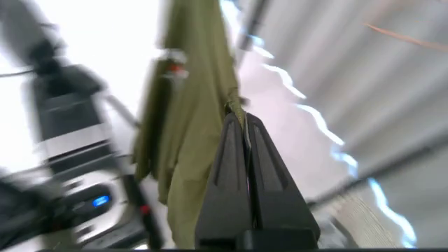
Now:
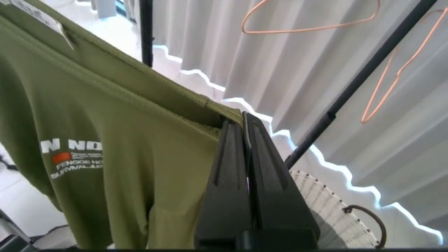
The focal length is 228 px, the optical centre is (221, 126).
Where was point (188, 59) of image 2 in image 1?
[278, 57]
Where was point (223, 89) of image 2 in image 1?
[302, 96]
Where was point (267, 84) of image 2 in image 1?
[350, 104]
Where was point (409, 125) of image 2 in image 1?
out of view
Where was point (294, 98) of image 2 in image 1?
[375, 127]
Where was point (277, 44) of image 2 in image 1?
[378, 66]
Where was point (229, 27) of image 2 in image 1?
[331, 36]
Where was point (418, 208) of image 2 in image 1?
out of view
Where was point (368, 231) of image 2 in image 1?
out of view
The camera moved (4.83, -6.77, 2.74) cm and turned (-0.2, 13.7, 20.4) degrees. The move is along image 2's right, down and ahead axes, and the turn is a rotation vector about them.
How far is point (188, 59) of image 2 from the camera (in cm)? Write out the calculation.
In image 1: (278, 57)
Lens distortion: small
Without the rotation = (278, 57) rotated by (0.2, -13.7, -20.4) degrees = (196, 52)
Disparity in x = 196 − 188 = 8 px, too small to triangulate
Estimated depth ≈ 168.7 cm
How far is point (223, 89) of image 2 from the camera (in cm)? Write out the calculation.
In image 1: (302, 96)
Lens distortion: small
Without the rotation = (302, 96) rotated by (0.2, -13.7, -20.4) degrees = (231, 81)
Disparity in x = 231 − 223 = 8 px, too small to triangulate
Estimated depth ≈ 168.2 cm
